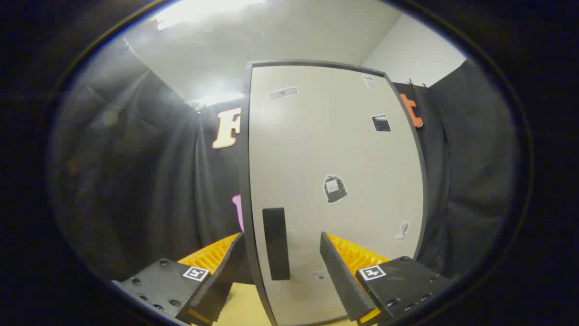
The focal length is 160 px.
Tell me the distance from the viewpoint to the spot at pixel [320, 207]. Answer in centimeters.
20.6

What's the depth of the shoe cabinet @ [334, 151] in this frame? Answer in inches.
8.9

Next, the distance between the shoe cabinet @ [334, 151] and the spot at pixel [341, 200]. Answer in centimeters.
8.2

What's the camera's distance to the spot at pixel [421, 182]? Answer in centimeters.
22.0

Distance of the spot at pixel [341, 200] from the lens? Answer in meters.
0.209

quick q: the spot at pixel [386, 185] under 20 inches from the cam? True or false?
true

